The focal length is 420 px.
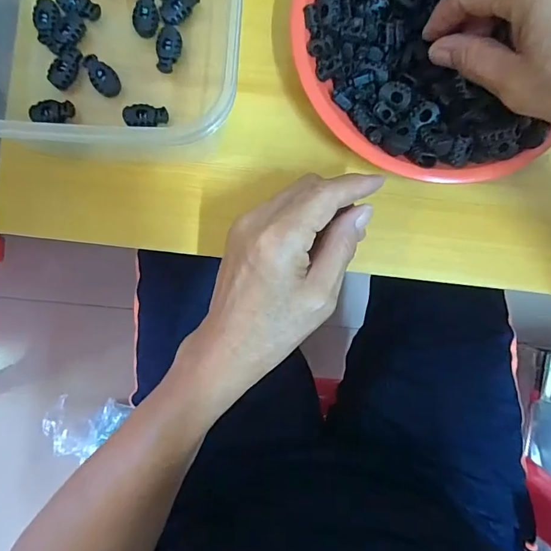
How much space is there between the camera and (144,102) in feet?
0.92

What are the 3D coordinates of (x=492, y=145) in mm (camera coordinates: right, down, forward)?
(133, -80, 257)

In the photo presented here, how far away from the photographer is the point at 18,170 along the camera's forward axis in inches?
11.04

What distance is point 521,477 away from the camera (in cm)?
41.2

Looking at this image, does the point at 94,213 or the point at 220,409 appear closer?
the point at 220,409

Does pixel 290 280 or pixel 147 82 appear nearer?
pixel 290 280

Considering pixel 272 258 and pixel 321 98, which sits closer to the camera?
pixel 272 258

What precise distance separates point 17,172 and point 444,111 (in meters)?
0.28

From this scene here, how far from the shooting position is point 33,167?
0.28 m

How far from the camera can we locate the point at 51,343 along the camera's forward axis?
2.721 feet

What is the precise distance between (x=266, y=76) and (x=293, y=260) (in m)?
0.15

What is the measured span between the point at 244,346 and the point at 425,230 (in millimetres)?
161

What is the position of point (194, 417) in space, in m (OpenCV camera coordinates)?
(-0.046, 0.082, 0.244)

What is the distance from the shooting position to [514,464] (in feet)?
1.36

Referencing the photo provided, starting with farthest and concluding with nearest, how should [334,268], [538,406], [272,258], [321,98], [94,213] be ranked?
[538,406] > [94,213] > [321,98] > [334,268] > [272,258]

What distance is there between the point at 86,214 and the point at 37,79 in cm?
9.4

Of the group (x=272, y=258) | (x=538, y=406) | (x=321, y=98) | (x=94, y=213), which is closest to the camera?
(x=272, y=258)

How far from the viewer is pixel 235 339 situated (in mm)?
233

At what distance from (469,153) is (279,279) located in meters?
0.15

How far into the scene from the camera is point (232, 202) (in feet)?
0.96

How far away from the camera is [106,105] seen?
280 millimetres

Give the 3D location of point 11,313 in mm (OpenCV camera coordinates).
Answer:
(-503, 72, 795)

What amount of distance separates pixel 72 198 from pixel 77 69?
86 mm
